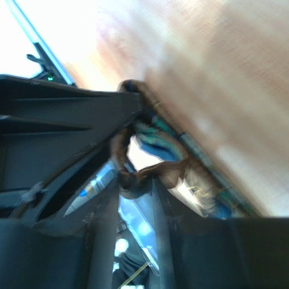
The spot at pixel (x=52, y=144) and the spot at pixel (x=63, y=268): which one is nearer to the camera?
The nearer one is the spot at pixel (x=63, y=268).
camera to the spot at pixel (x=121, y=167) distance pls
Around 14.0 cm.
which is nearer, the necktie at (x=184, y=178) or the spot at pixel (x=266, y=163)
The spot at pixel (x=266, y=163).
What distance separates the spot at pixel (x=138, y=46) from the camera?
14.4 cm or so.
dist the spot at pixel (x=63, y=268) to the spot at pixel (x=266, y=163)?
My estimate is 9.1 cm.
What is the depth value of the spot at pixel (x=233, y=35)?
Approximately 8.4 cm.
